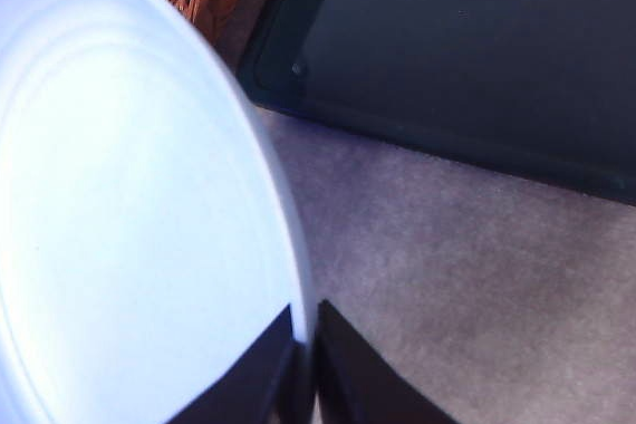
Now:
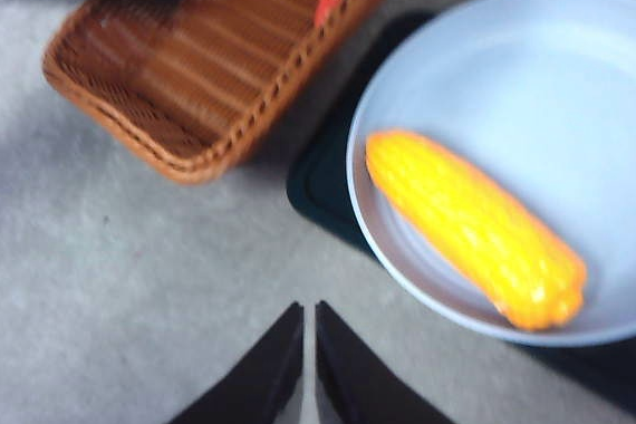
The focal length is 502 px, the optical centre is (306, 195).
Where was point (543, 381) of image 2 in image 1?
[492, 186]
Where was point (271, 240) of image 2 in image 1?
hidden
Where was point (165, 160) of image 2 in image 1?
hidden
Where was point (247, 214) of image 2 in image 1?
hidden
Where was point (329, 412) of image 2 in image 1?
on the gripper
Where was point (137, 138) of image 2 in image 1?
hidden
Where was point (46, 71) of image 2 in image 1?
hidden
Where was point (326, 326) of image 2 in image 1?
on the gripper
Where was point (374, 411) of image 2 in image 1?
on the gripper
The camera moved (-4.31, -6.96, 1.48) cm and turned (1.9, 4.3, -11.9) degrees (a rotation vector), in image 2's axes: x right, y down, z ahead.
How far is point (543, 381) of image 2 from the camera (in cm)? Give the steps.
Same point in image 1: (492, 186)
Lens distortion: small
Without the rotation = (492, 186) rotated by (-1.9, -4.3, 11.9) degrees = (447, 236)
Shift in y = 236 - 381 = -145 px
Pixels from centre = 236 - 195 = 41 px
Depth = (focal length * move down - pixels from centre * move ahead) / shift = (502 * (-6.96) - 41 * 1.48) / (-145) = (-3493.92 - 60.68) / (-145) = -3554.6 / (-145) = 24.5 cm
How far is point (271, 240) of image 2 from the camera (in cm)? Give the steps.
Same point in image 1: hidden, so can't triangulate
Estimated depth: about 32.0 cm
